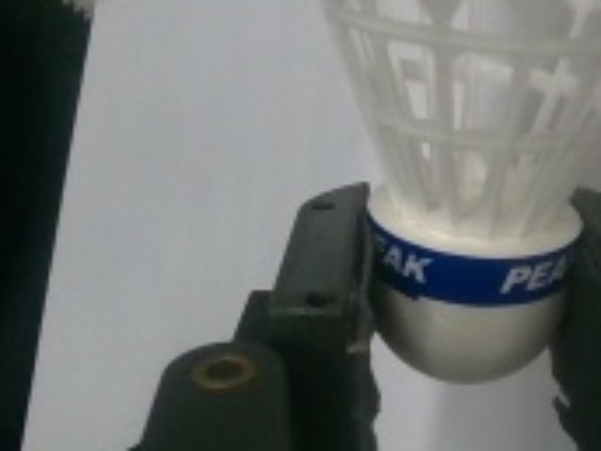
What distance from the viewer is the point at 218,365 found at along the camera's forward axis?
0.072 metres

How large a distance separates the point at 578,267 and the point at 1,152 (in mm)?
168

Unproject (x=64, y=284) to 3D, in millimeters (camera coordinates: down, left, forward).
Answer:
(14, 55, 185)

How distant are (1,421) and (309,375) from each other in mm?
149

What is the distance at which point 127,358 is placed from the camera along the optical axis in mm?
182

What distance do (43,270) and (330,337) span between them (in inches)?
5.86

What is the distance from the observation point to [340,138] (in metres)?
0.178

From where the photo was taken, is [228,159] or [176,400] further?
[228,159]

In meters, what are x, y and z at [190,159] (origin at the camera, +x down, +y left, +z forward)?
(-0.016, 0.025, 0.184)

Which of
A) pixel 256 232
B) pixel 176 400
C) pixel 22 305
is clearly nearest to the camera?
pixel 176 400

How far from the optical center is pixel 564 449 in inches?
6.43

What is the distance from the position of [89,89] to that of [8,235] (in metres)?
0.046

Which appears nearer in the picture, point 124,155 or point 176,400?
point 176,400

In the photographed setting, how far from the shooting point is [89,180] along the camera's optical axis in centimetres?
18.7

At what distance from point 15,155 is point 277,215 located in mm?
77

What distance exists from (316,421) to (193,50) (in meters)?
0.131

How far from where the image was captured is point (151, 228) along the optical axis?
0.603 feet

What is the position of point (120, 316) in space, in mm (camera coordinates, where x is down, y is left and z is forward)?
(21, 41, 183)

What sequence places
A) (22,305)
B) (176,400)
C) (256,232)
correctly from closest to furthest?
(176,400) → (256,232) → (22,305)

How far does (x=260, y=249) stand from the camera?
17.9 cm

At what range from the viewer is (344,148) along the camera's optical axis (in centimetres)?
17.8

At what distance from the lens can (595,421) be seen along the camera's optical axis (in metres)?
0.076

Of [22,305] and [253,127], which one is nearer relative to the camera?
[253,127]
